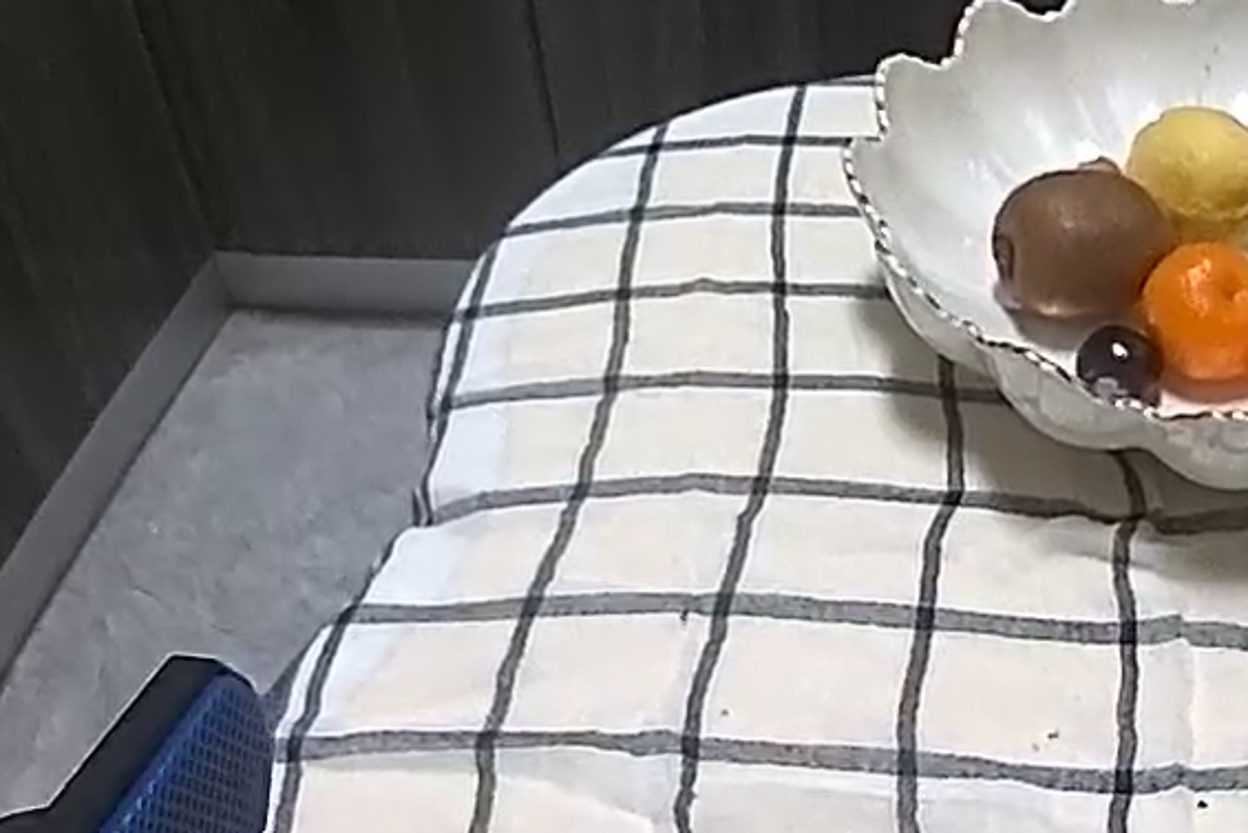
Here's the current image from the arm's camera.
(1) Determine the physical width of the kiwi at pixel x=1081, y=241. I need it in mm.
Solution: 65
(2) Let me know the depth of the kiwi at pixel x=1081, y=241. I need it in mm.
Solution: 465
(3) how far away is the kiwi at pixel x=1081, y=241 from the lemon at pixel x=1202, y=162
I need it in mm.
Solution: 63
